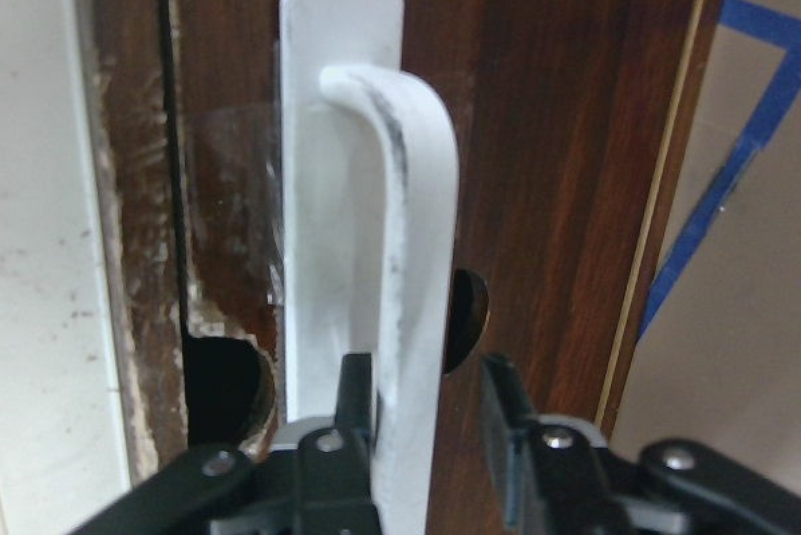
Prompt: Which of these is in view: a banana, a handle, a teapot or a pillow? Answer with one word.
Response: Handle

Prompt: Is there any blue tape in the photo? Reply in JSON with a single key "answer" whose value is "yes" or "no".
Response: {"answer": "yes"}

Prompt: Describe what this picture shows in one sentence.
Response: A black gripper reaches toward a white, scuffed handle mounted on a dark-brown wooden surface with holes in it, with blue tape on a pale surface to the right.

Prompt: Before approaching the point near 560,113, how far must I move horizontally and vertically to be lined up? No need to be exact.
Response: You'd go 4 centimetres to the right and 7 centimetres up.

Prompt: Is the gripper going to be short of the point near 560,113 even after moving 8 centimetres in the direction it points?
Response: Nope

